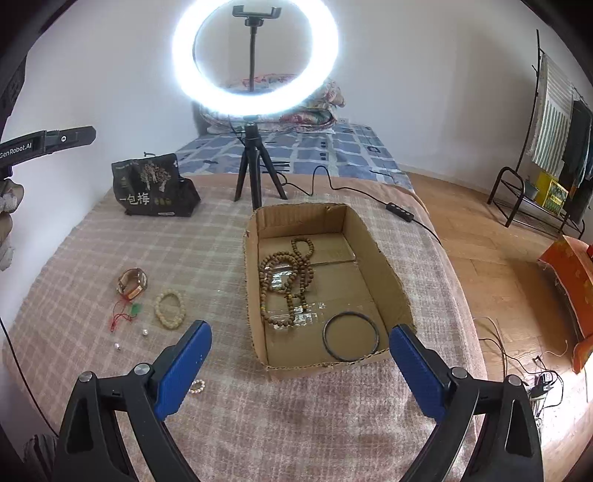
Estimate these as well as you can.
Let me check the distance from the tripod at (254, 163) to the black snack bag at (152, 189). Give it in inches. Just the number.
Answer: 10.1
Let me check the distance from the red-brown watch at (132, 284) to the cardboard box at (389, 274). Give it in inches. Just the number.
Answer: 16.1
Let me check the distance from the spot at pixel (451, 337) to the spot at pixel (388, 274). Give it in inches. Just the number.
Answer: 5.6
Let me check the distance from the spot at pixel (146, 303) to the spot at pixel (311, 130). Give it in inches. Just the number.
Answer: 43.1
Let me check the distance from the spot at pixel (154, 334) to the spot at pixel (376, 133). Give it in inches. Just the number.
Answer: 67.9
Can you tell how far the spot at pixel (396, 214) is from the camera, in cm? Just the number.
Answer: 48.0
